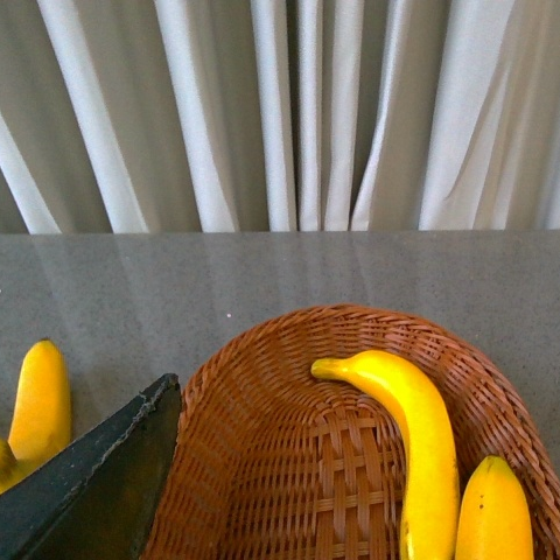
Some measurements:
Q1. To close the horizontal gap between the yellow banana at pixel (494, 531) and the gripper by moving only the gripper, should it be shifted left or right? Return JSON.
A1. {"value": "right"}

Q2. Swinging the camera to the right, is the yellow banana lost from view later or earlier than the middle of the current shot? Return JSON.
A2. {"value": "later"}

